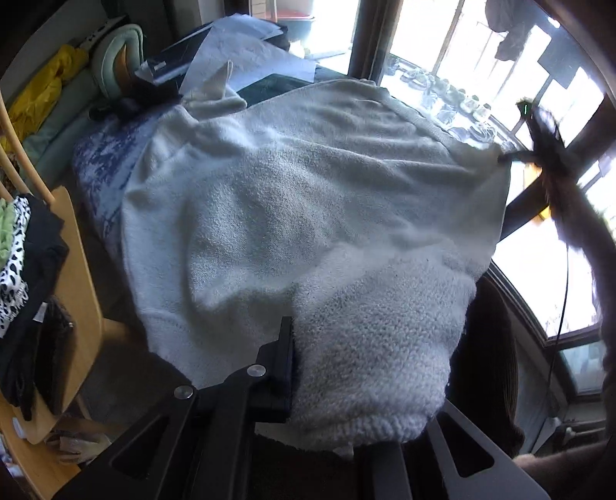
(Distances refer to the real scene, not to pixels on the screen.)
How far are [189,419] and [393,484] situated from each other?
50mm

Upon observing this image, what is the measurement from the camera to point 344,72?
19.70 inches

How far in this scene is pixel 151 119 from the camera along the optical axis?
1.404 feet

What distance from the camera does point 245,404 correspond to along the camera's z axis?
6.2cm

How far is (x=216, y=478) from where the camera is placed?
39 millimetres

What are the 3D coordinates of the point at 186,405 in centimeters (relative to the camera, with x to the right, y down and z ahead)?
(-3.2, 3.8, 5.9)

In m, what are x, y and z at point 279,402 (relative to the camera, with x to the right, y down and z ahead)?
(-0.008, 0.038, 0.067)

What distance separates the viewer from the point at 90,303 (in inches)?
9.79

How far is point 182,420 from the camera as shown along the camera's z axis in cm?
5.4

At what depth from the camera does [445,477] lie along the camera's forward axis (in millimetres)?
38

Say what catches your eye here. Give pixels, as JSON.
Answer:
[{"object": "white sweater", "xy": [308, 215]}, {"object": "blue patterned cover", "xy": [100, 162]}, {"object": "wooden chair", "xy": [77, 277]}, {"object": "papers", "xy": [246, 50]}]

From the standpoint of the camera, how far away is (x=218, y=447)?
47mm
